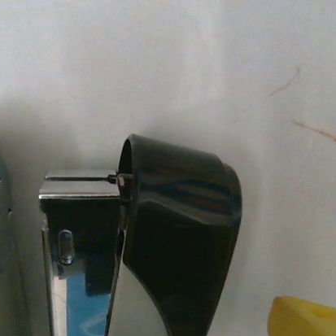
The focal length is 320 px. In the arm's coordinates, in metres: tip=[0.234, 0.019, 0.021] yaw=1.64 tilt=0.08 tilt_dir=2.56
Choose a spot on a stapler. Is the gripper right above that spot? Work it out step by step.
Stapler: at (138, 268)
Going straight down, the gripper lands at: (133, 309)
Gap right in the picture ≈ 0.000 m
Gap up in the picture ≈ 0.029 m
Picture right, in the arm's axes = (cos(yaw), sin(yaw)) = (cos(1.64), sin(1.64)) = (-0.069, 0.998)
Picture up, in the arm's axes = (-sin(yaw), cos(yaw)) = (-0.998, -0.069)
Move = gap right * picture right + gap up * picture up = 0.000 * (-0.069, 0.998) + 0.029 * (-0.998, -0.069) = (-0.029, -0.002) m
New position = tip + move = (0.234, 0.019) + (-0.029, -0.002) = (0.205, 0.017) m
Length of the move = sqrt((-0.029)^2 + (-0.002)^2) = 0.029 m
Lined up (within 0.02 m)? 0.029 >= 0.02, so no
